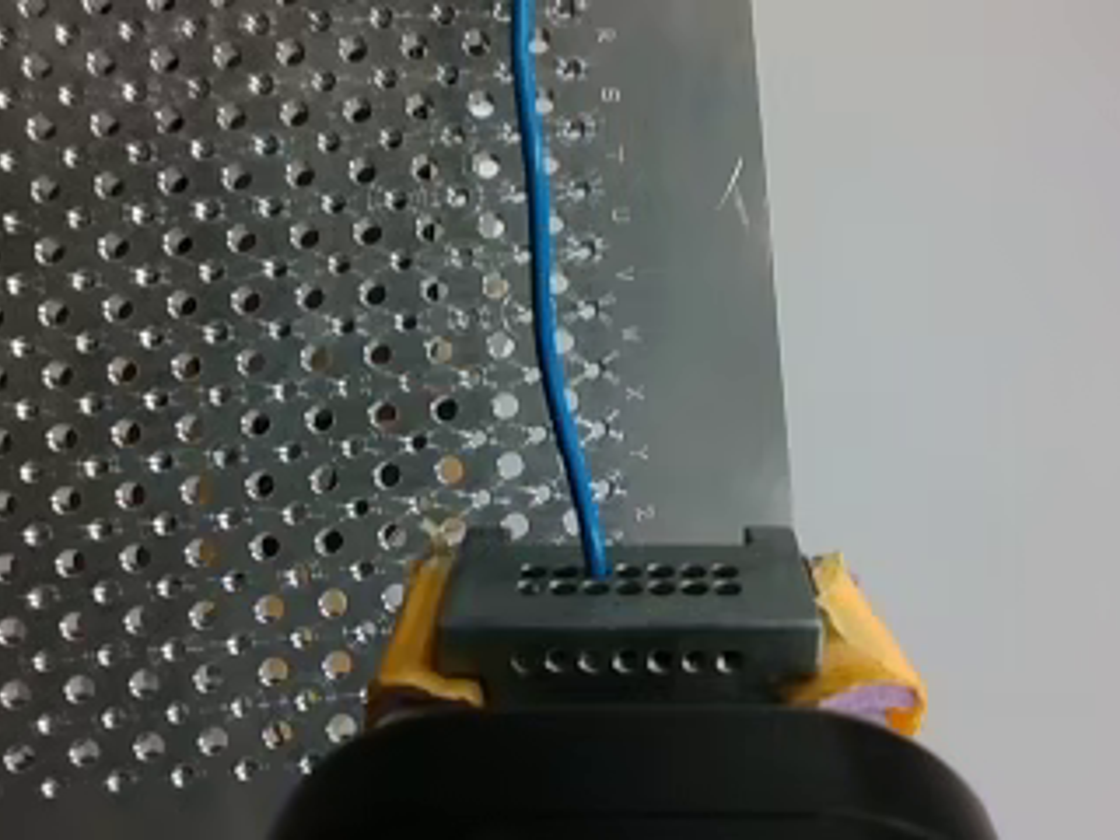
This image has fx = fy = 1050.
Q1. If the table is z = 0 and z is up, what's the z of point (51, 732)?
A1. roughly 0.016m

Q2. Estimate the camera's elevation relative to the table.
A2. roughly 0.358m

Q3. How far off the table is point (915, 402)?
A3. roughly 0.000m

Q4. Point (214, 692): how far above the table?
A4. roughly 0.017m

